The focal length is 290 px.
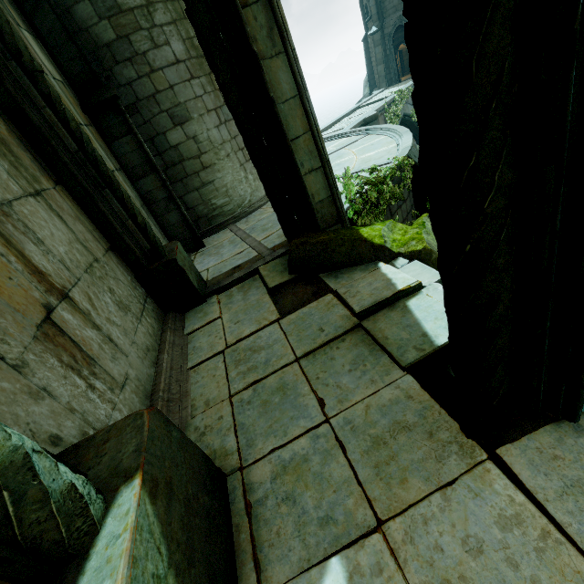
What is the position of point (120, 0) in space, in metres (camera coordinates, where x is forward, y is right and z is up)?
(6.36, -3.72, 6.35)

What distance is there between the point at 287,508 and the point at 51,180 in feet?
14.4

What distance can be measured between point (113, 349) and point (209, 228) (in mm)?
6295

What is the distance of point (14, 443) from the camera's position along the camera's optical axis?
1.13 m

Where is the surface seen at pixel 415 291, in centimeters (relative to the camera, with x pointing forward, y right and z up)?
(320, 136, 1)

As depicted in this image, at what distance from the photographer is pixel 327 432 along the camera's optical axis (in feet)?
7.76

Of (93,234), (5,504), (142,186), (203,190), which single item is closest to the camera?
(5,504)

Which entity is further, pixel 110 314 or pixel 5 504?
pixel 110 314

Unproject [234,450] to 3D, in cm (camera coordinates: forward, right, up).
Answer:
(252, -50, -137)

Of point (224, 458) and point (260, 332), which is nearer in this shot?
point (224, 458)

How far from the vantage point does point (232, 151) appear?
850 cm

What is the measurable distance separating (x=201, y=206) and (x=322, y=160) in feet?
16.7

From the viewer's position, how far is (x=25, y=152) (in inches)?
132

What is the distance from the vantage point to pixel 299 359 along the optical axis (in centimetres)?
313

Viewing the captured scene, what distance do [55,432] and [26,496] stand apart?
1.02 m

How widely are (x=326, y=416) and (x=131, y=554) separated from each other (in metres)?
1.58

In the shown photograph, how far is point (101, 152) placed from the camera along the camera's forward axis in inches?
242

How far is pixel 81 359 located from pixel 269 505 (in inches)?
77.1

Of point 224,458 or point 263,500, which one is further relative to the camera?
point 224,458

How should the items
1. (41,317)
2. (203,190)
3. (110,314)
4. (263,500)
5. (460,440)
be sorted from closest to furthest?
(460,440)
(263,500)
(41,317)
(110,314)
(203,190)

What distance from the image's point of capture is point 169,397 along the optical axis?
3230 millimetres

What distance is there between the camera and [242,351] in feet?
11.7

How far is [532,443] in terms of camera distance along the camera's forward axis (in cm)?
180
